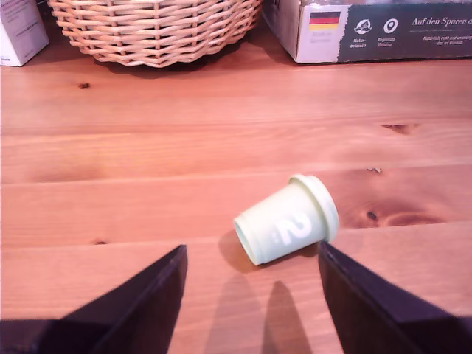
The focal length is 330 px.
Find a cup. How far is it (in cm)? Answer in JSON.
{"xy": [297, 217], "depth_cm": 15.1}
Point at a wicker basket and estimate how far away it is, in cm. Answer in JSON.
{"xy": [158, 33], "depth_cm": 26.2}
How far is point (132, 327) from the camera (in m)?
0.09
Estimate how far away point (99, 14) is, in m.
0.25
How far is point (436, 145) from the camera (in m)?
0.24
